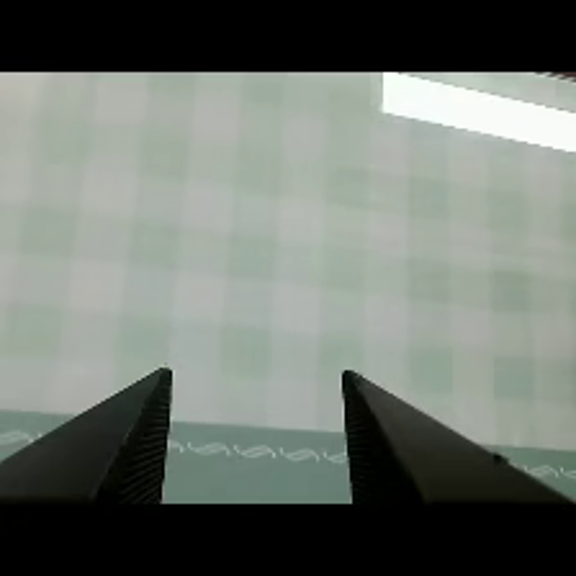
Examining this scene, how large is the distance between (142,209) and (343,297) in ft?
0.577

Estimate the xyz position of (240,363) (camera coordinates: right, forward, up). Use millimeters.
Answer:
(-22, 476, -51)

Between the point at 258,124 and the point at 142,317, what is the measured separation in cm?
19.3

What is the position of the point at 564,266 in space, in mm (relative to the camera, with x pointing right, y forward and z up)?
(271, 566, 29)

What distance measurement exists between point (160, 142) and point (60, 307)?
0.511 feet

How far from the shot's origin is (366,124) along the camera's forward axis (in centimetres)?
54.9

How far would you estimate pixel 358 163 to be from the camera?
53.9 cm

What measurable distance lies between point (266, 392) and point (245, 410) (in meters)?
0.021

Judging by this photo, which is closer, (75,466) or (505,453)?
(75,466)

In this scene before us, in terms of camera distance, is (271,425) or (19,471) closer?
(19,471)

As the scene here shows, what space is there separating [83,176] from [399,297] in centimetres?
27.4

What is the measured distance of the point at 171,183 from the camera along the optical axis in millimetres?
496

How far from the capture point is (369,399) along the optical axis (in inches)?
4.17

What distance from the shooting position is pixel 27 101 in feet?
1.589

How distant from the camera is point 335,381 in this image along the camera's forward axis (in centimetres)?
49.1

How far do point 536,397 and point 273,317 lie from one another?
0.239m

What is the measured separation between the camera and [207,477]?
1.478 feet

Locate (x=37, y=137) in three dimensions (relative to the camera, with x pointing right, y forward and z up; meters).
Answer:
(-0.180, 0.480, 0.125)

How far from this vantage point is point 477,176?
0.563 m

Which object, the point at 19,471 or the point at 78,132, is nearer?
the point at 19,471

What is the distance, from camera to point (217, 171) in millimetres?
508
